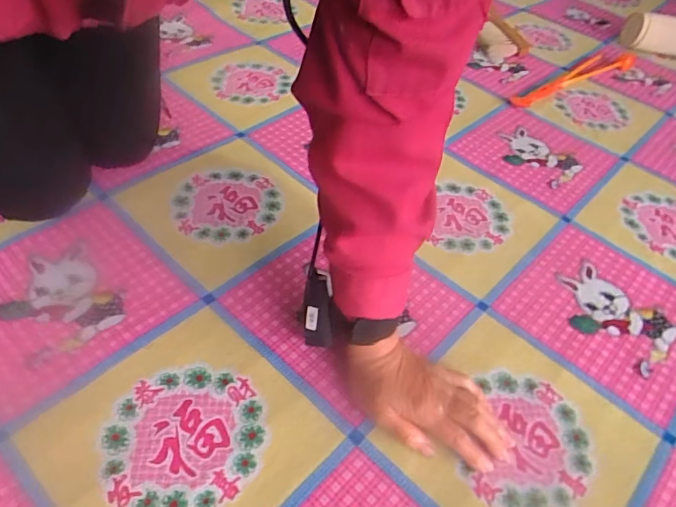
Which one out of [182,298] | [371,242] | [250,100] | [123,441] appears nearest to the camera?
[371,242]

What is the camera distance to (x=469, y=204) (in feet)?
2.209

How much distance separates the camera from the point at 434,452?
432mm

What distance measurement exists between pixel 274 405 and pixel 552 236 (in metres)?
0.419

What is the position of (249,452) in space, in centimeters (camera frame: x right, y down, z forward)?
(-7.8, 17.6, 43.7)

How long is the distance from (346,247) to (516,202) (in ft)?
1.240

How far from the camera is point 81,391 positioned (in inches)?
18.10

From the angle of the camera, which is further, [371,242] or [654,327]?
[654,327]

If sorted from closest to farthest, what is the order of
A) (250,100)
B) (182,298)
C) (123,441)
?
(123,441)
(182,298)
(250,100)

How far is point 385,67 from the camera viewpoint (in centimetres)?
30.1

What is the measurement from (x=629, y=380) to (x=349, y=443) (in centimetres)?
30.0

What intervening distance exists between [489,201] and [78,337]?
20.89 inches

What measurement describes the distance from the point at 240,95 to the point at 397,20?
0.566 metres

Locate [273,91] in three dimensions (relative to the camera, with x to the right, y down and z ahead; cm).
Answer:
(-10.5, -26.6, 81.3)

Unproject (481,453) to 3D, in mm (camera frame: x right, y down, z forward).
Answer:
(125, 175, 433)

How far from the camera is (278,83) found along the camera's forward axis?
82.4cm

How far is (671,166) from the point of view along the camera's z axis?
31.27 inches

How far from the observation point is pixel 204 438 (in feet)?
1.446

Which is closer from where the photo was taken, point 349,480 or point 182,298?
point 349,480

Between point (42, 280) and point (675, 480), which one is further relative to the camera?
point (42, 280)

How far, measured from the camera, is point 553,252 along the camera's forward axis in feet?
2.059

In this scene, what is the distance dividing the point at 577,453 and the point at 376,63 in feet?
1.271

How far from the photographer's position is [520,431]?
1.525ft
